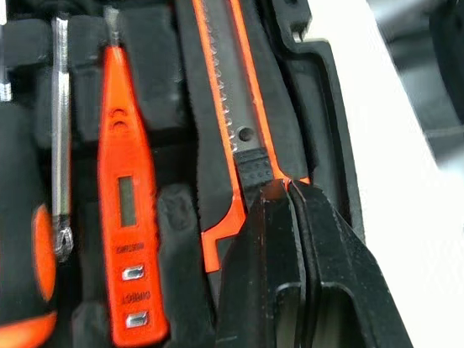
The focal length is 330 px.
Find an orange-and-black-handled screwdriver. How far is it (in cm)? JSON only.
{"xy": [126, 173], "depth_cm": 10.6}
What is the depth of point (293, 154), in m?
0.108
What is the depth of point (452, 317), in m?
0.121
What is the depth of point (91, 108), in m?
0.114
